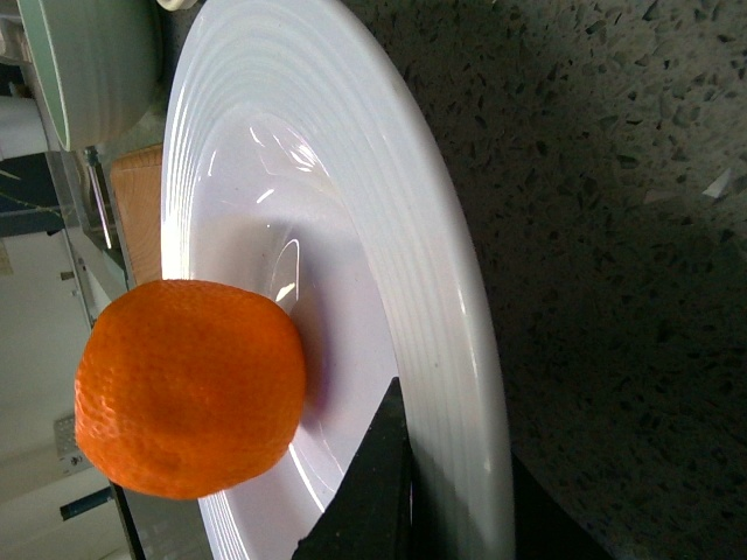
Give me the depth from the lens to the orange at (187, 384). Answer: 131 millimeters
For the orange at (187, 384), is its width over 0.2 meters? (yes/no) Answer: no
